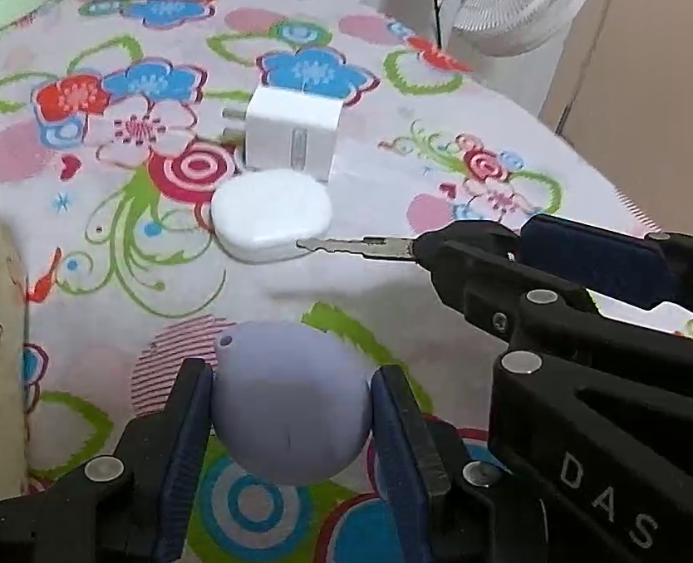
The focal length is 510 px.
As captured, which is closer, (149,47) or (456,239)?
(456,239)

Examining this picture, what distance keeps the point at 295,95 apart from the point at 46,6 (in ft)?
1.13

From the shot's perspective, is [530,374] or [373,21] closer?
[530,374]

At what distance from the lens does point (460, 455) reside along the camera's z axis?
0.278 feet

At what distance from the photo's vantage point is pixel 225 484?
0.532 ft

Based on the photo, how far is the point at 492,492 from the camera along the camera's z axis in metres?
0.07

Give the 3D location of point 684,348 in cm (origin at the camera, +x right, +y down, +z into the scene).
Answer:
(6.1, 1.3, 7.7)

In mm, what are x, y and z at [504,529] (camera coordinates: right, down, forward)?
(24, 36, 66)

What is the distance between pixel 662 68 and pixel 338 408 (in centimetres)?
120.5

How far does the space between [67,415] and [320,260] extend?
12.6 centimetres

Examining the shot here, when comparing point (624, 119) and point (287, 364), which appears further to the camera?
point (624, 119)

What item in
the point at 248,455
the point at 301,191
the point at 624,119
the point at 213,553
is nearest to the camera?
the point at 248,455

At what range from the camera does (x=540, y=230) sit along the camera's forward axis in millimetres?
156

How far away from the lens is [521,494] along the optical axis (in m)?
0.07

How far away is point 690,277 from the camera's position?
12.2cm

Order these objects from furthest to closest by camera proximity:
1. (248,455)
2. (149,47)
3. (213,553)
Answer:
(149,47)
(213,553)
(248,455)

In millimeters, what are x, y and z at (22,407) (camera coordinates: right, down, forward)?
(-114, 48, 153)

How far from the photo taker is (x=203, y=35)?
35.5cm

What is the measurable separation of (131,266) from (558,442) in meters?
0.19

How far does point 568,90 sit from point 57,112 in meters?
1.26

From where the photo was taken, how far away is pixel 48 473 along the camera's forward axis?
0.494 feet

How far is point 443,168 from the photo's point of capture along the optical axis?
11.15 inches

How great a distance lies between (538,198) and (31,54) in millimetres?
385
